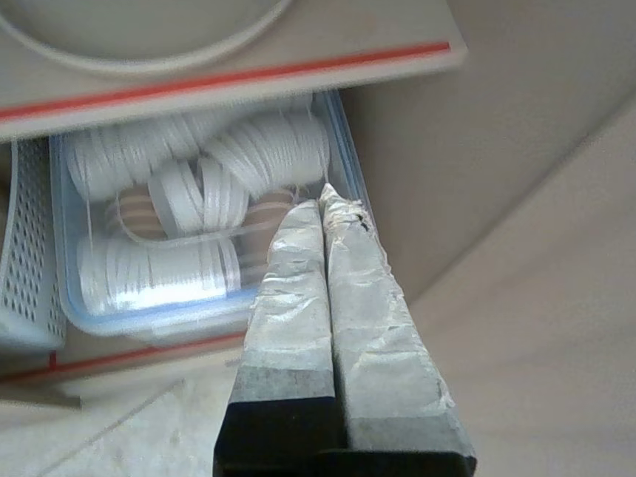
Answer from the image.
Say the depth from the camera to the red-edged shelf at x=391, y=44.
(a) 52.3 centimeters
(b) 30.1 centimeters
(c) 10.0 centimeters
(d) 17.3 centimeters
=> (b)
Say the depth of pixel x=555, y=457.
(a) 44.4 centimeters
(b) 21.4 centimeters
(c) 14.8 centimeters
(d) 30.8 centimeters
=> (d)
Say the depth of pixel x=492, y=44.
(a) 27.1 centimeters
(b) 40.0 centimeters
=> (a)
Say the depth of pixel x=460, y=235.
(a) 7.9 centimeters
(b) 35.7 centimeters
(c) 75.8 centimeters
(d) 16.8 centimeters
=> (b)
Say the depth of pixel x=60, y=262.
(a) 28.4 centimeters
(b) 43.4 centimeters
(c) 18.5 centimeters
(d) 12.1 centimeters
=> (b)
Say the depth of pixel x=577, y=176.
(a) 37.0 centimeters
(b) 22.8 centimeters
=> (b)
